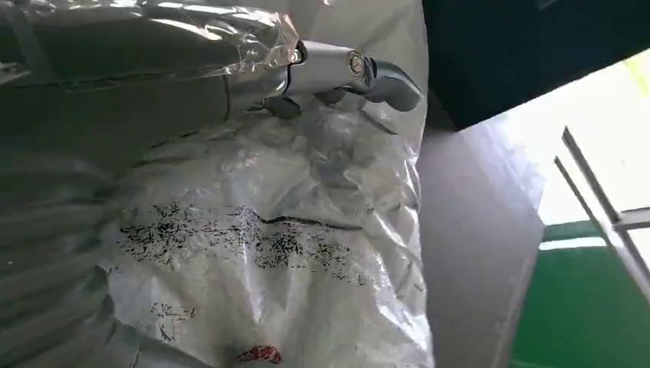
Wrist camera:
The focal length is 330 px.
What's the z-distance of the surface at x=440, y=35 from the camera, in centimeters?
24.4cm.

